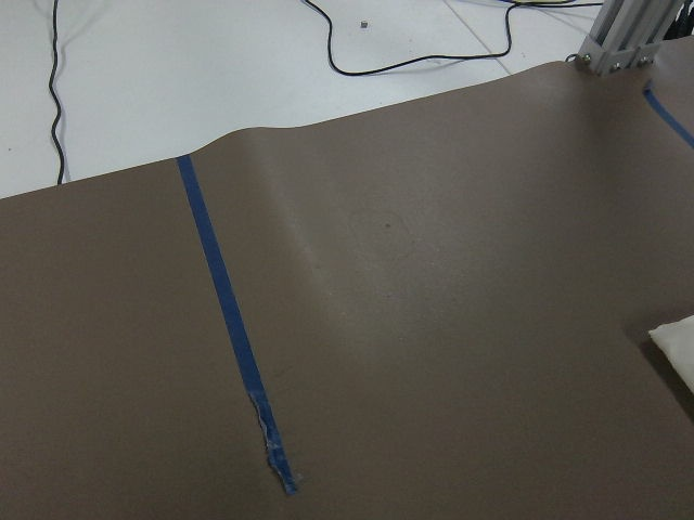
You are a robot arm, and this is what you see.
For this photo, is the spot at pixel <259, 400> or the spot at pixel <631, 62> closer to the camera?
spot at pixel <259, 400>
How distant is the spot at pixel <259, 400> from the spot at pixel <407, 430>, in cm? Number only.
8.4
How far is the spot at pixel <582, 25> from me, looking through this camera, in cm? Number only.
69.6
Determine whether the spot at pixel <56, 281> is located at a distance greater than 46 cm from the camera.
Nope
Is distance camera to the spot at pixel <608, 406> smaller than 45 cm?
Yep
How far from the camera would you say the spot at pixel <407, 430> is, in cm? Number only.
28.0
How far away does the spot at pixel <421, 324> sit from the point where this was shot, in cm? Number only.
31.6
